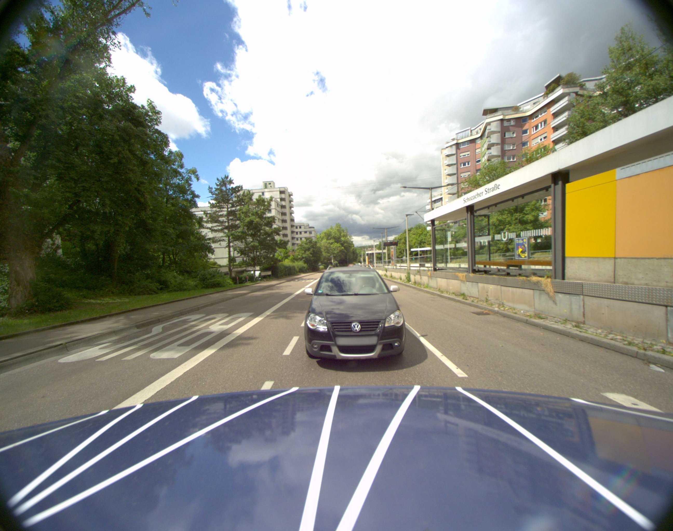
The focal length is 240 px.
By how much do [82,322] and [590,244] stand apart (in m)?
12.9

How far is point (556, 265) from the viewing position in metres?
5.30

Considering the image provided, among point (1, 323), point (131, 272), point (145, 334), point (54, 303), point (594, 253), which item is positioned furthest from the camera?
point (131, 272)

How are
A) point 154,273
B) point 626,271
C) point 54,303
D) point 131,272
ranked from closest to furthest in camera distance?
point 626,271 → point 54,303 → point 131,272 → point 154,273

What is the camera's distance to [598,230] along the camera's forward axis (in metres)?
4.42

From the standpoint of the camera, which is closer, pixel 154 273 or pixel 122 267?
pixel 122 267

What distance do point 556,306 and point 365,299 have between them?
4.44 meters

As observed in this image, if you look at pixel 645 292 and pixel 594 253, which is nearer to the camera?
pixel 645 292

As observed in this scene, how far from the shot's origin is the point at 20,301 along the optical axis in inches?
310

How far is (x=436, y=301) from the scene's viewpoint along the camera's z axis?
9.75m

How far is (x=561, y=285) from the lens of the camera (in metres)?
5.24

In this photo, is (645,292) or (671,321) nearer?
(671,321)

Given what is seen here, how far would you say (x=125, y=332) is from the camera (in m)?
6.23

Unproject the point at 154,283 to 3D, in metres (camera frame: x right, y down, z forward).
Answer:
(-12.94, 1.06, 16.64)

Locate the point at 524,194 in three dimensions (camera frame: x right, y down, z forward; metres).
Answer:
(5.11, -2.03, 6.47)

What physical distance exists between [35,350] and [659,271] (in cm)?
1127

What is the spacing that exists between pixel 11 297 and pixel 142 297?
22.5ft

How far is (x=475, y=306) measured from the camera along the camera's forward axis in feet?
25.9

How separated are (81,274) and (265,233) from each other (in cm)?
1346

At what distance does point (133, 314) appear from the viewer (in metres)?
8.45

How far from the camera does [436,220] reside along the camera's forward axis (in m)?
11.7

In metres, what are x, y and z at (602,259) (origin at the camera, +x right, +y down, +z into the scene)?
(4.91, -0.17, 4.39)

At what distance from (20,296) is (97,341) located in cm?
574
